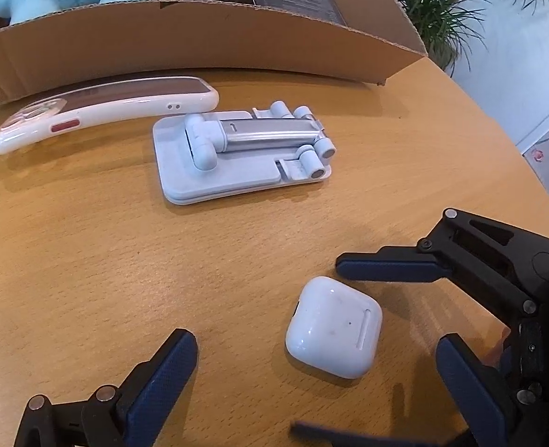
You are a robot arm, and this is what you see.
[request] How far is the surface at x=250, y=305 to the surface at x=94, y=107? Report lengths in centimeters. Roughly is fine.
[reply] The vector from the surface at x=250, y=305 to the surface at x=94, y=107 has a length of 13 centimeters.
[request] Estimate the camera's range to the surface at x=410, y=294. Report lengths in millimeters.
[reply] In camera coordinates, the surface at x=410, y=294 has a depth of 164 millimeters.
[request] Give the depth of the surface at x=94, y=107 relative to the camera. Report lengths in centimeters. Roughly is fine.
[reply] The surface at x=94, y=107 lies at roughly 12 centimeters from the camera.
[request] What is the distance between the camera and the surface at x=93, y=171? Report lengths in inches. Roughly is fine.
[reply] The surface at x=93, y=171 has a depth from the camera of 6 inches.
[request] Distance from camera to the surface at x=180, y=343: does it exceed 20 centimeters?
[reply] No
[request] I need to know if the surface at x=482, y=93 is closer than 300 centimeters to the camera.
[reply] Yes
